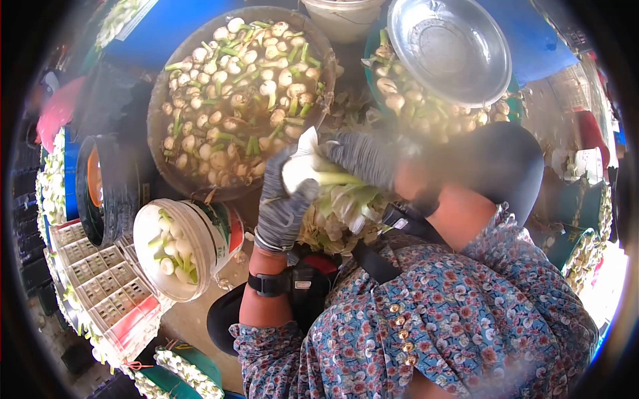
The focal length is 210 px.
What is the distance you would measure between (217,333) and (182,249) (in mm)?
308

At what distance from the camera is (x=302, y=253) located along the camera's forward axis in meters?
0.654

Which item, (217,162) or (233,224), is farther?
(233,224)

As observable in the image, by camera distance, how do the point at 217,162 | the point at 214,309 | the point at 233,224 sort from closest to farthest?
the point at 214,309
the point at 217,162
the point at 233,224

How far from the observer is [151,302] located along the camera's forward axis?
442 mm

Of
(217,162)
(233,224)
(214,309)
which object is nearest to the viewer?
(214,309)

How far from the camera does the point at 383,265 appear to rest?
273 millimetres

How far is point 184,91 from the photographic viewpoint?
47.4cm

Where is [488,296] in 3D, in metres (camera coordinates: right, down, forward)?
(0.174, 0.097, 0.142)

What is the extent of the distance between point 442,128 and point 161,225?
2.840 ft

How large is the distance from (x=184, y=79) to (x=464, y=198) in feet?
2.489

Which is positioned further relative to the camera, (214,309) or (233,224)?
(233,224)

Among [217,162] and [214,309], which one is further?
[217,162]

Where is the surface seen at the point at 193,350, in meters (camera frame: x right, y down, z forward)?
(-0.880, 1.019, 0.922)

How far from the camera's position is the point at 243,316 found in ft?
0.914

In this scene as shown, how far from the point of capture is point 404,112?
44.2 centimetres

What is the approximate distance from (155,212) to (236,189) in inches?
11.34

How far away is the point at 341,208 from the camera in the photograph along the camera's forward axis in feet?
1.518

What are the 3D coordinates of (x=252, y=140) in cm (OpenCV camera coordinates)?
(-17.9, -16.3, 49.6)

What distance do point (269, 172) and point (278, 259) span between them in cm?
12.0

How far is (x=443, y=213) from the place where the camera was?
0.789ft

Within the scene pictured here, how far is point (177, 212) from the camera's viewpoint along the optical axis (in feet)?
1.308

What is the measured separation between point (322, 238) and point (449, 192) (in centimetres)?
43.6
